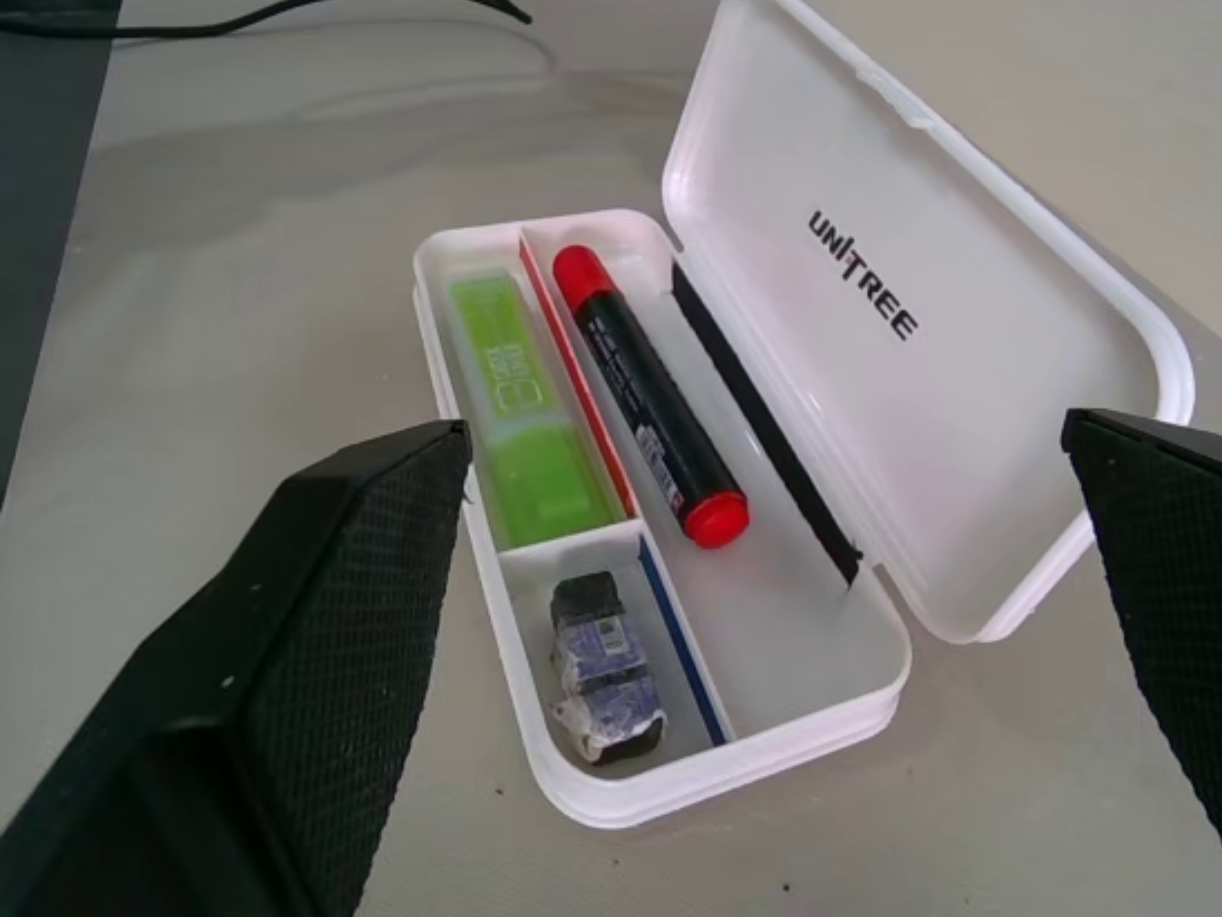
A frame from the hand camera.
Give your best guess for how wide the red marker is. Reply in plain English.
Answer: The red marker is roughly 17 millimetres across.
Could you estimate how far the dark logo is from the camera? Reply in plain English.
Answer: From the viewpoint of this photo, the dark logo is 246 millimetres away.
